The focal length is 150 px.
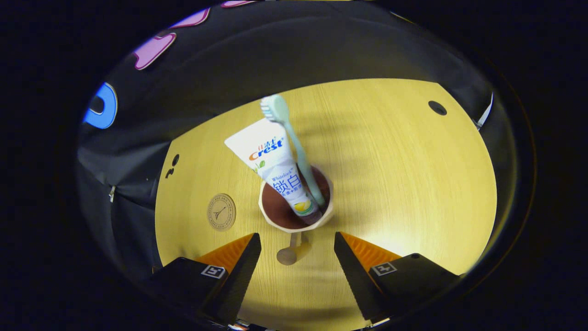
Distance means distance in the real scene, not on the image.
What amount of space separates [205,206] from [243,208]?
0.406ft

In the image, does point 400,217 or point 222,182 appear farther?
point 222,182

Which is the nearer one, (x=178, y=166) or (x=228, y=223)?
(x=228, y=223)

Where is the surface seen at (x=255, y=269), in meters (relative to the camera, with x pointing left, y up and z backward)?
(0.072, -0.209, -0.206)

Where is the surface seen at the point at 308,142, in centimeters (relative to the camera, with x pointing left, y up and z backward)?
(-2.6, 5.7, -27.0)

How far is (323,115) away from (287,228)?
0.255 m

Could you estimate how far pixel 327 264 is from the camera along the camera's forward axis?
17.7cm

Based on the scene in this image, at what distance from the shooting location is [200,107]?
1.100 feet

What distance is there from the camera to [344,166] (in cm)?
23.0

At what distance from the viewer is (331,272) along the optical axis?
16.9cm

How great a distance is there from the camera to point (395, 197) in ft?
0.600

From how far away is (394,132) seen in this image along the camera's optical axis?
0.719 feet

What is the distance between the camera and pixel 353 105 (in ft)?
0.885

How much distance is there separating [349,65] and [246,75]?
0.777ft

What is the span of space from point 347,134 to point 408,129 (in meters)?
0.127

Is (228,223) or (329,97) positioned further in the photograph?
(329,97)

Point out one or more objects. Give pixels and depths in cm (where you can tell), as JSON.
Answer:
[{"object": "beige cup", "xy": [266, 211], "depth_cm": 13.7}, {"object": "coaster", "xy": [220, 212], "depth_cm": 27.6}, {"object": "wooden desktop", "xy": [404, 184], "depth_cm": 18.4}, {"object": "white toothpaste tube", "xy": [271, 158]}, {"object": "pale green toothbrush", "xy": [304, 163]}]

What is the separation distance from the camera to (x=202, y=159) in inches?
14.32
